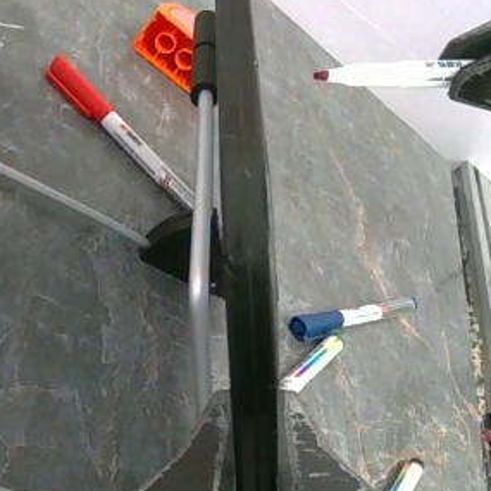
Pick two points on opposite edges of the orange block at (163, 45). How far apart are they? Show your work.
Physical size ≈ 4.2 cm
Endpoints: (162, 73), (166, 4)
Apparent size = √((166 − 162)² + (73 − 4)²) = 69 px
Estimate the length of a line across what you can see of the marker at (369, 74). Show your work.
Physical size ≈ 5.5 cm
Endpoints: (314, 74), (457, 74)
Apparent size = 457 − 314 = 143 px
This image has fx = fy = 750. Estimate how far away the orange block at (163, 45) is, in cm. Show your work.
Distance = focal length × physical size ÷ apparent size = 750 × 4.2 ÷ 69 = 45.7 cm
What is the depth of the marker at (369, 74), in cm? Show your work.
Distance = focal length × physical size ÷ apparent size = 750 × 5.5 ÷ 143 = 28.8 cm
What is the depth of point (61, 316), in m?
0.307
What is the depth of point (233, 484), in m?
0.096
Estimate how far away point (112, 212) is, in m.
0.368
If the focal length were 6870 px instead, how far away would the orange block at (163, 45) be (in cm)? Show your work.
Distance = focal length × physical size ÷ apparent size = 6870 × 4.2 ÷ 69 = 418.2 cm
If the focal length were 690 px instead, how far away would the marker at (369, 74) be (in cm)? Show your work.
Distance = focal length × physical size ÷ apparent size = 690 × 5.5 ÷ 143 = 26.5 cm
